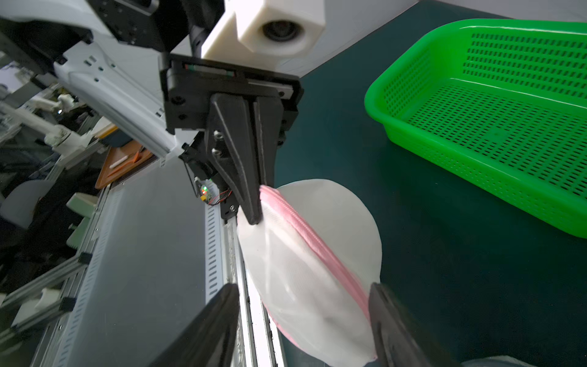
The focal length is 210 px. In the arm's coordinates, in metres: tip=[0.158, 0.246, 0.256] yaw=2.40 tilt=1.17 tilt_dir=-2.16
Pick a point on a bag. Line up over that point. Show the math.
Bag: at (311, 254)
Going straight down, the gripper lands at: (310, 301)
Gap right in the picture ≈ 0.005 m
Gap up in the picture ≈ 0.018 m
Picture right, in the arm's axes = (cos(yaw), sin(yaw)) = (cos(2.40), sin(2.40)) = (-0.737, 0.675)
Picture up, in the arm's axes = (-sin(yaw), cos(yaw)) = (-0.675, -0.737)
Move = gap right * picture right + gap up * picture up = 0.005 * (-0.737, 0.675) + 0.018 * (-0.675, -0.737) = (-0.016, -0.010) m
Goal = tip + move = (0.158, 0.246) + (-0.016, -0.010) = (0.142, 0.236) m
Distance to move = sqrt((-0.016)^2 + (-0.010)^2) = 0.019 m
Lined up before the move (within 0.02 m)? 0.019 < 0.02, so yes
